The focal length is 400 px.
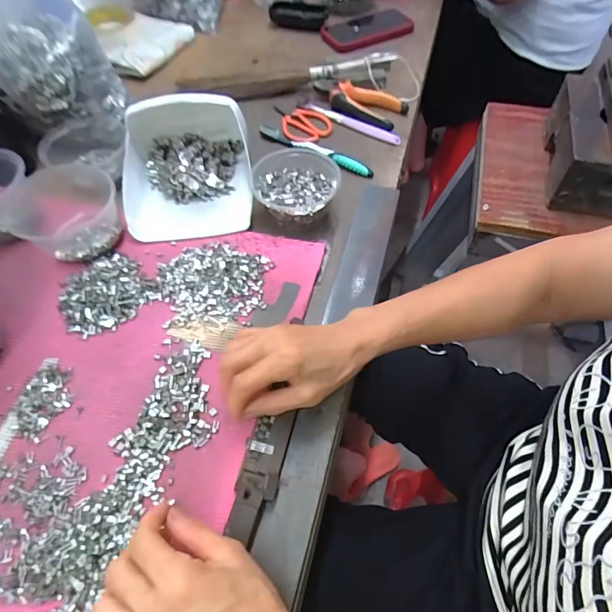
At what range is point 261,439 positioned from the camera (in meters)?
0.346

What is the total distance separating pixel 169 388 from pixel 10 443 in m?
0.144

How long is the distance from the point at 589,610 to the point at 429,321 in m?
0.228

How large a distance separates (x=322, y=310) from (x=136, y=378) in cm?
20.1

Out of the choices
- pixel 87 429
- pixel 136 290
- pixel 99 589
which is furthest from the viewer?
pixel 136 290

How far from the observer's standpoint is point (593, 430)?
246 mm

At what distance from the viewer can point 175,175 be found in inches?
21.53

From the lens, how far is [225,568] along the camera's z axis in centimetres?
25.2

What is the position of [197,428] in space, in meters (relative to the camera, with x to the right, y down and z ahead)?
(-0.098, 0.113, 0.362)

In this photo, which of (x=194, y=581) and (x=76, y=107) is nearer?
(x=194, y=581)

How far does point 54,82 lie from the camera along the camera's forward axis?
1.793ft

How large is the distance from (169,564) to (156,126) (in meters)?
0.522

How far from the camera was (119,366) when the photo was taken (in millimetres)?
410

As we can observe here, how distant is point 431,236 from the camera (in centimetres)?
96.9

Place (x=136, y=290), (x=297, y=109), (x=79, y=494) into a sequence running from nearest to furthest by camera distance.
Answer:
(x=79, y=494) < (x=136, y=290) < (x=297, y=109)

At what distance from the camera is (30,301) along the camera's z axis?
0.479 m

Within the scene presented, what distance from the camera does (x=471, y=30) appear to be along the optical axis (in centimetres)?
114.1

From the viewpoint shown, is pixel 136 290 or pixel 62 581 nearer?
pixel 62 581

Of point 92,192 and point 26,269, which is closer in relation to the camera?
point 26,269

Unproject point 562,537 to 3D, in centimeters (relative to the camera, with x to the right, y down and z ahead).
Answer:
(16.1, 14.6, 22.5)

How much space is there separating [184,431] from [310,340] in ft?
0.480

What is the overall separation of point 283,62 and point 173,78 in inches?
7.98

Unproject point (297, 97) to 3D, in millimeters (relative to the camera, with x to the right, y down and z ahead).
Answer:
(-10, -328, 681)
